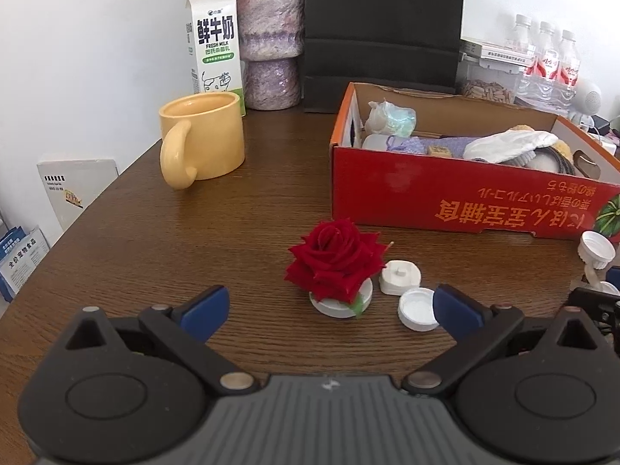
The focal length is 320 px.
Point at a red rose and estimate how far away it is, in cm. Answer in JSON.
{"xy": [336, 261], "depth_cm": 18.0}
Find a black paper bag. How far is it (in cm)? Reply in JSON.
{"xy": [383, 21], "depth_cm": 44.6}
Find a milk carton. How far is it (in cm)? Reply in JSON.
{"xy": [216, 46], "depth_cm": 42.7}
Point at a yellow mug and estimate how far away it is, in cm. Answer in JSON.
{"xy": [203, 139], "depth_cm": 30.7}
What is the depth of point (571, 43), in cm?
46.9
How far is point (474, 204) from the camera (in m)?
0.244
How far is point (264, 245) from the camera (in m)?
0.250
